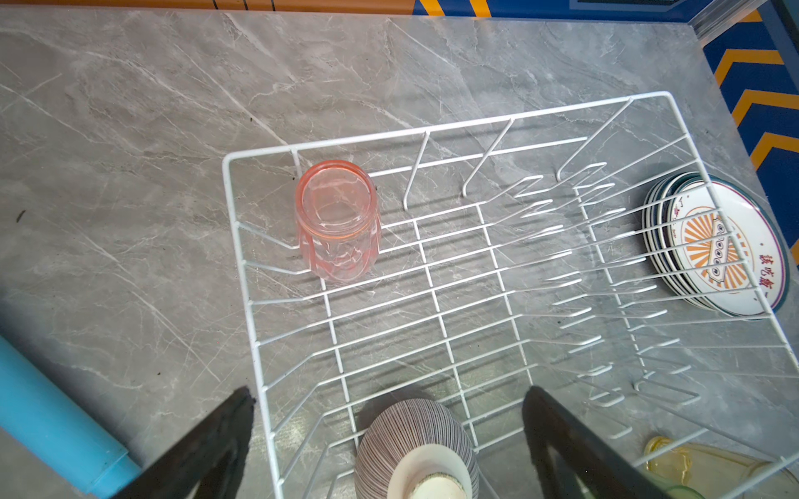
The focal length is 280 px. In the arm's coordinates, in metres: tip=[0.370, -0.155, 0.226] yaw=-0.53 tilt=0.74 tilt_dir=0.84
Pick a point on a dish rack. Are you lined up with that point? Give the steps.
Dish rack: at (512, 292)
Where the gripper would land if lowered vertically: (350, 350)
Gap right in the picture: about 0.192 m
Gap up in the picture: about 0.059 m
Picture right, in the arm's axes = (cos(yaw), sin(yaw)) = (cos(-0.53), sin(-0.53)) = (0.863, -0.506)
Picture up, in the arm's axes = (-sin(yaw), cos(yaw)) = (0.506, 0.863)
Move = gap right * picture right + gap up * picture up = 0.192 * (0.863, -0.506) + 0.059 * (0.506, 0.863) = (0.196, -0.046) m
New position = tip + move = (0.370, -0.155) + (0.196, -0.046) = (0.566, -0.201) m
Length of the move = sqrt(0.196^2 + (-0.046)^2) = 0.201 m
Lined up (within 0.02 m)? 0.201 >= 0.02, so no
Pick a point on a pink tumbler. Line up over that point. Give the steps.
Pink tumbler: at (337, 215)
Where the gripper would land if lowered vertically: (350, 350)
Gap right in the picture: about -0.019 m
Gap up in the picture: about 0.098 m
Picture right, in the arm's axes = (cos(yaw), sin(yaw)) = (cos(-0.53), sin(-0.53)) = (0.863, -0.506)
Picture up, in the arm's axes = (-sin(yaw), cos(yaw)) = (0.506, 0.863)
Move = gap right * picture right + gap up * picture up = -0.019 * (0.863, -0.506) + 0.098 * (0.506, 0.863) = (0.033, 0.094) m
New position = tip + move = (0.370, -0.155) + (0.033, 0.094) = (0.403, -0.061) m
Length of the move = sqrt(0.033^2 + 0.094^2) = 0.100 m
Already lined up (within 0.02 m)? 0.100 >= 0.02, so no
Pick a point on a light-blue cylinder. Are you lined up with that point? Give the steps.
Light-blue cylinder: at (56, 440)
Where the gripper would land if lowered vertically: (350, 350)
Gap right in the picture: about -0.226 m
Gap up in the picture: about -0.055 m
Picture right, in the arm's axes = (cos(yaw), sin(yaw)) = (cos(-0.53), sin(-0.53)) = (0.863, -0.506)
Picture up, in the arm's axes = (-sin(yaw), cos(yaw)) = (0.506, 0.863)
Move = gap right * picture right + gap up * picture up = -0.226 * (0.863, -0.506) + (-0.055) * (0.506, 0.863) = (-0.223, 0.067) m
New position = tip + move = (0.370, -0.155) + (-0.223, 0.067) = (0.147, -0.088) m
Length of the move = sqrt((-0.223)^2 + 0.067^2) = 0.233 m
Lined up (within 0.02 m)? 0.233 >= 0.02, so no
